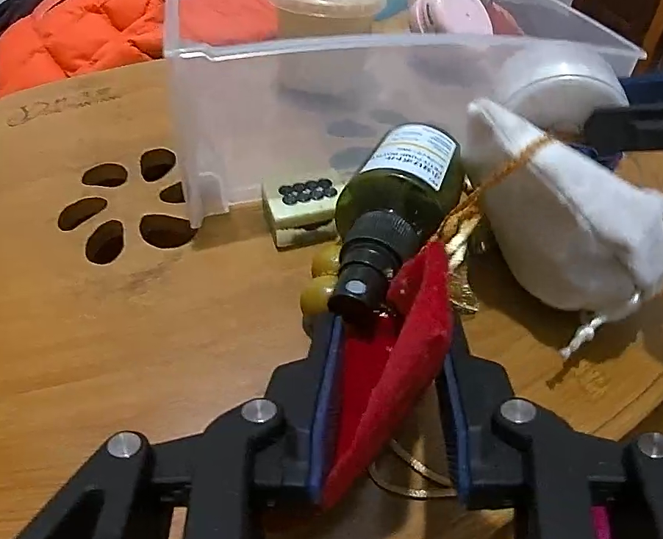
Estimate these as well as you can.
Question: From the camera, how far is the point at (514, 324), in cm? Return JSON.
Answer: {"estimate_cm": 16.4}

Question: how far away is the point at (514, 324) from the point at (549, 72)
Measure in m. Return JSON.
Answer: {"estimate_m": 0.104}

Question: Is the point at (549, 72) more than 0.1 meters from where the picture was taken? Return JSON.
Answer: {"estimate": true}

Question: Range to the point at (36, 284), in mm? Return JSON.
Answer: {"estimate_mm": 161}

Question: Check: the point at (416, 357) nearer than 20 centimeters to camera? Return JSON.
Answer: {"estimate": true}

